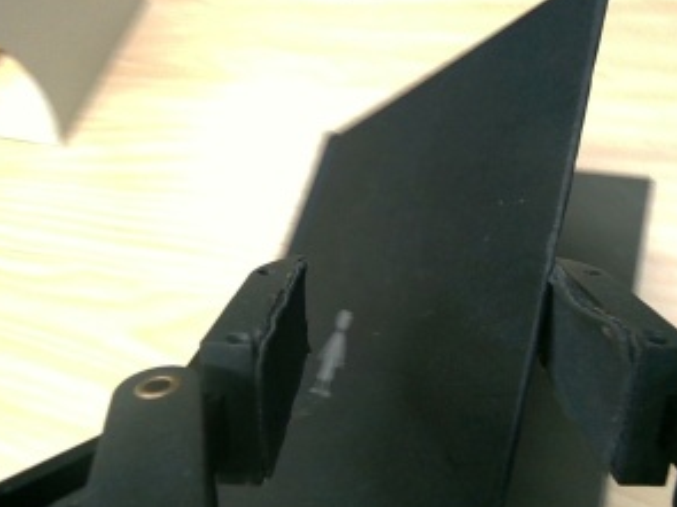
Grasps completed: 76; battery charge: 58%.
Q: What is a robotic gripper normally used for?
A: A robotic gripper is normally used for grasping, holding and moving objects.
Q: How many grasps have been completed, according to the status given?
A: 76 grasps.
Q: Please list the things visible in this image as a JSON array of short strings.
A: ["black gripper fingers", "flat black panel", "pale wood-grain surface", "grey object with a curved cut-out"]
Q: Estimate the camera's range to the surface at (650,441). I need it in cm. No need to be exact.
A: The range from the camera to the surface at (650,441) is 7 cm.
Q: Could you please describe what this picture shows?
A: The picture shows a flat black panel with a small pale figure-like mark between two dark gripper fingers, above a brightly lit wood-grain surface.
